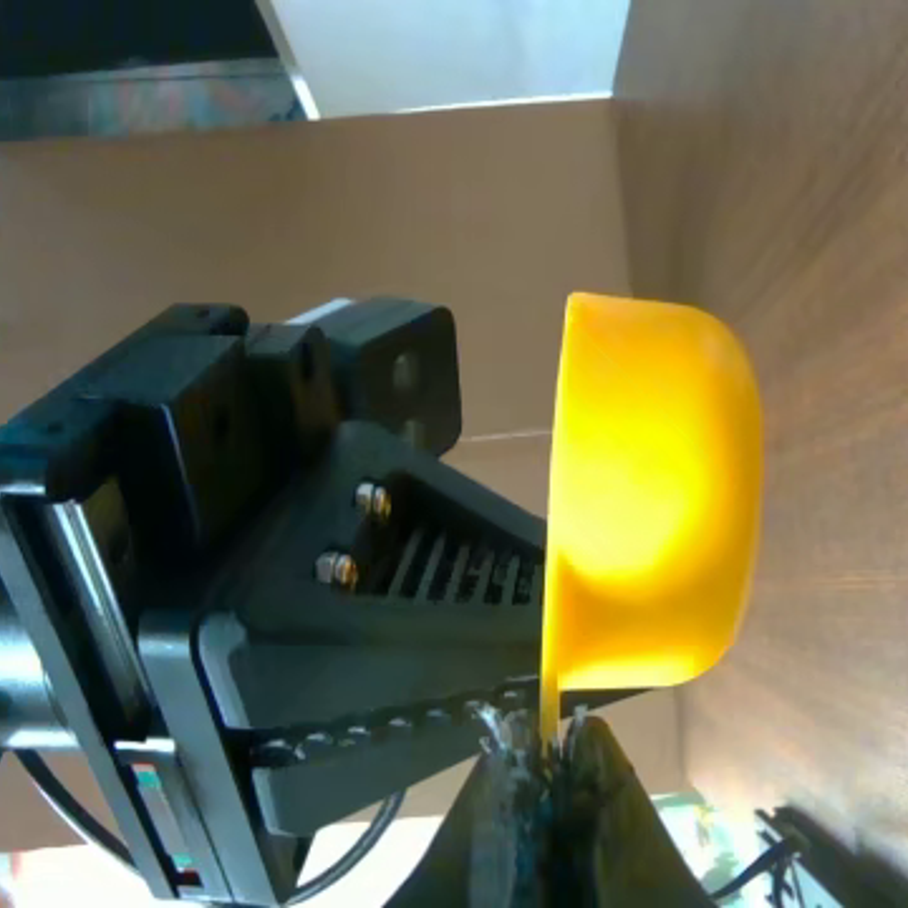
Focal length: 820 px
Question: Planning a pinch grasp on the yellow scoop at (659,414): how wide is it?
Answer: 27 millimetres

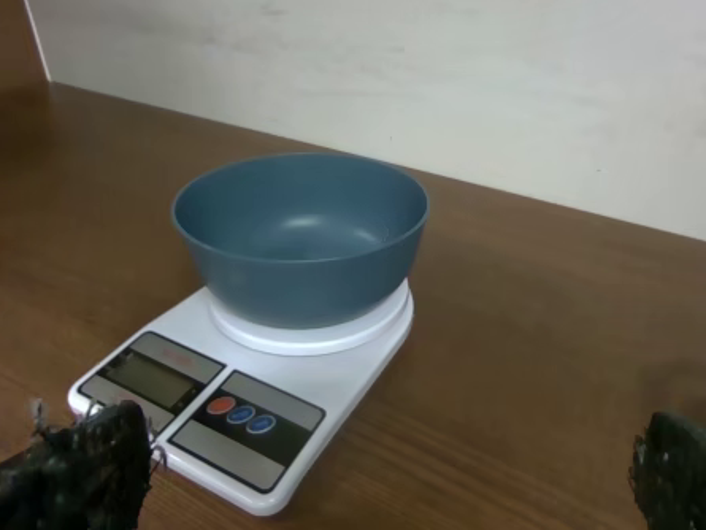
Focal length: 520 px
Question: Planning a pinch grasp on the bowl at (300,222): how wide is it?
Answer: 133 millimetres

